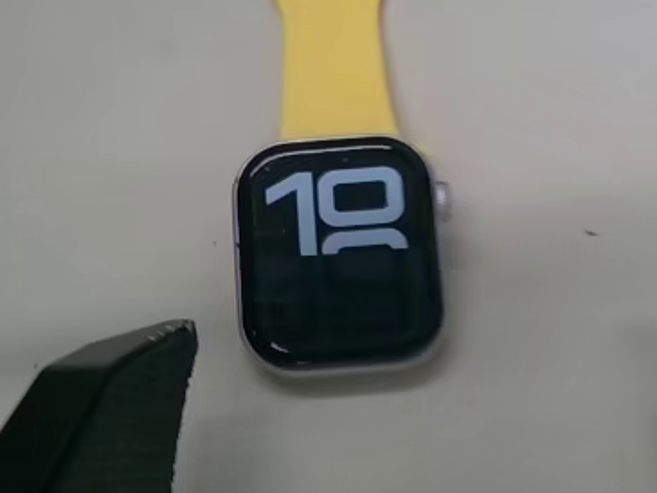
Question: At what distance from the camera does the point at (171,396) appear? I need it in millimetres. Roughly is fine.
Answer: 91

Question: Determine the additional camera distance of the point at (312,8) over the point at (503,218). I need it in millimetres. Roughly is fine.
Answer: 22

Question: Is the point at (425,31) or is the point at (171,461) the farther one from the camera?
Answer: point at (425,31)

